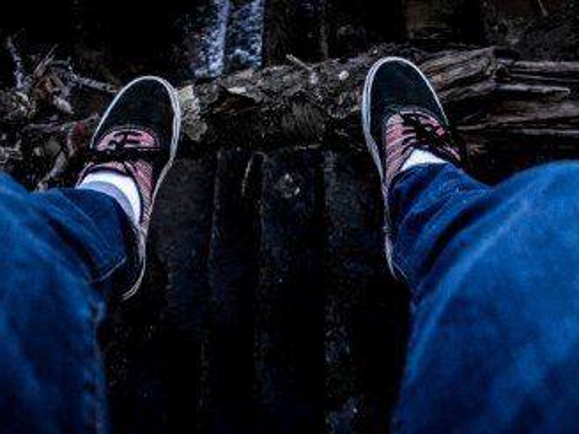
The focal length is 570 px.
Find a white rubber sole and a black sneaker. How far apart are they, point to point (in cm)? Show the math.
White rubber sole: at (163, 170), depth ≈ 67.6 cm
Black sneaker: at (138, 146), depth ≈ 67.9 cm
Offset in the image plane ≈ 4.3 cm
Depth offset = 67.9 − 67.6 = 0.3 cm
Total distance = √(offset in the image plane² + depth offset²) = √(4.3² + 0.3²) = 4.3 cm
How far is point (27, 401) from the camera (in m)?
0.33
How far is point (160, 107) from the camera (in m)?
0.72
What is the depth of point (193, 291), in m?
0.60
